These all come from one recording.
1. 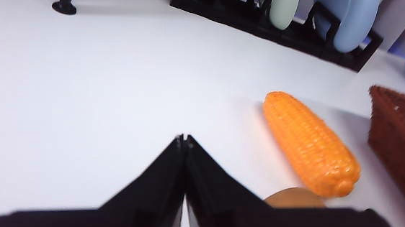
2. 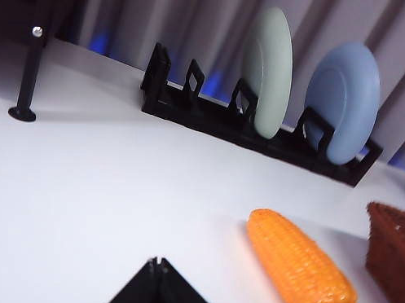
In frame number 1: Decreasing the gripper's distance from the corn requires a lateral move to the right.
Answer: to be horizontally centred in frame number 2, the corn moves left.
